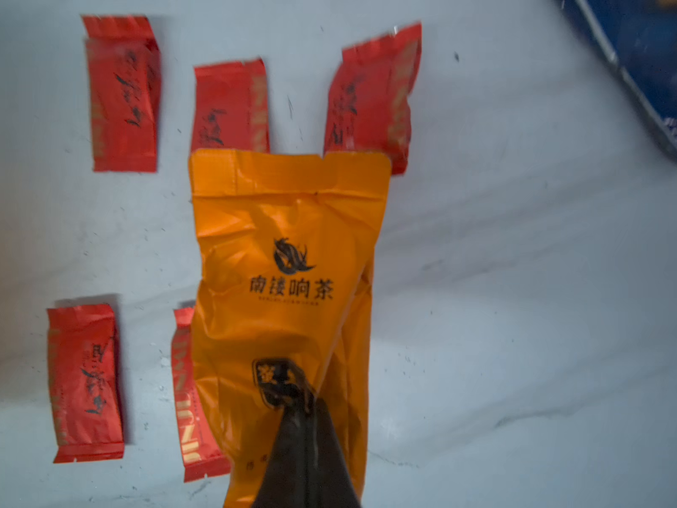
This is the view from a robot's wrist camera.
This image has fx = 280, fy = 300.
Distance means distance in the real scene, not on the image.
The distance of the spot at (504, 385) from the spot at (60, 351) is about 32 centimetres.
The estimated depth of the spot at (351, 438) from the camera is 10 centimetres.
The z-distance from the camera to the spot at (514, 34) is 21 centimetres.
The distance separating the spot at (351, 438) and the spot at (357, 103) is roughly 17 centimetres.
